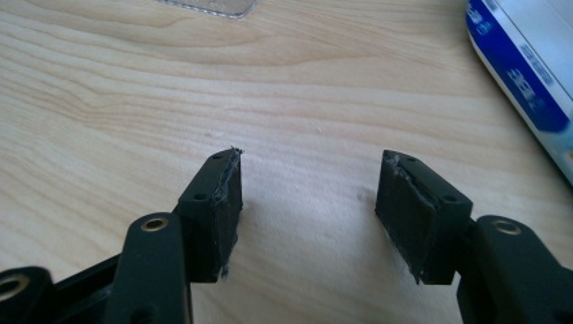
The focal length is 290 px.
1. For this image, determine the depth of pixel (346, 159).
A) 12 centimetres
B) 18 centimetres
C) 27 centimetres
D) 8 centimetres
A)
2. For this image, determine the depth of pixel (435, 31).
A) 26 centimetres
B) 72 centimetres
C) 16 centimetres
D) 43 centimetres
C)
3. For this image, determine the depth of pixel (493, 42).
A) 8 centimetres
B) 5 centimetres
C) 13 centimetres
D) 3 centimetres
C)
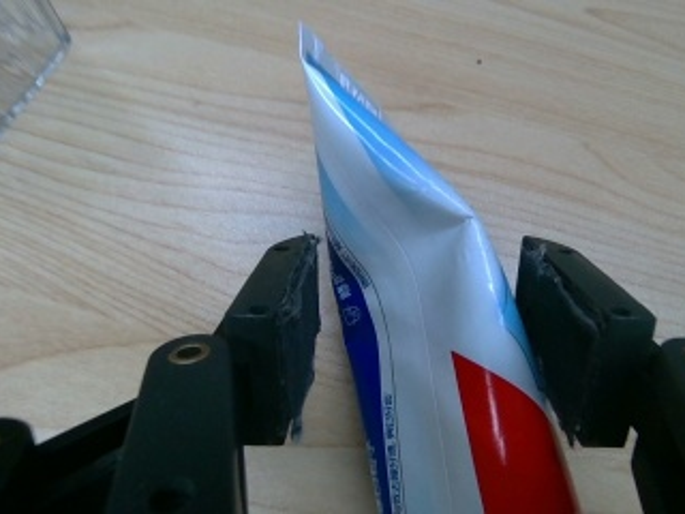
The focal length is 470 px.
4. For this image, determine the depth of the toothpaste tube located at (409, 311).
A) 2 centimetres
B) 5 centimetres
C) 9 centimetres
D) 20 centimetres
C)
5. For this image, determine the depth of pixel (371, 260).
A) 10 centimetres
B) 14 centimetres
A)
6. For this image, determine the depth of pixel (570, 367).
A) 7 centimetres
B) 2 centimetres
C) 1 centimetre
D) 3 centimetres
A)
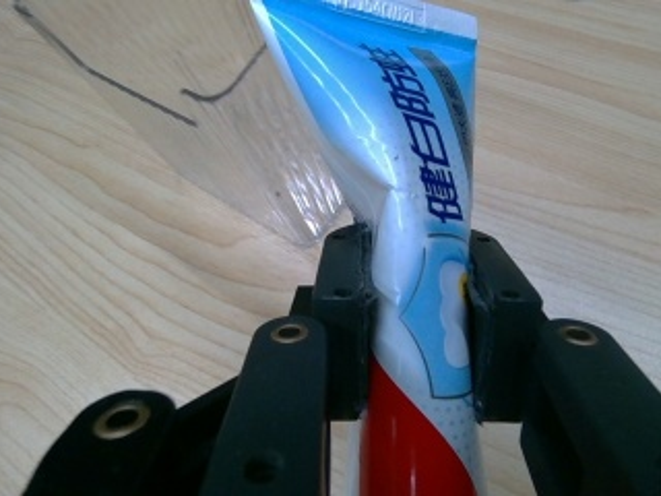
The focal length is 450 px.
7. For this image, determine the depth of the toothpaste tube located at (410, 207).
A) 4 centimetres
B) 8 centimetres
B)
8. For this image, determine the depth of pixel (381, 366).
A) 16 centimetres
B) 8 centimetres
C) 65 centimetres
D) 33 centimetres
B)
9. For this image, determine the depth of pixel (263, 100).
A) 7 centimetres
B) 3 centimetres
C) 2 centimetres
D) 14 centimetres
D)
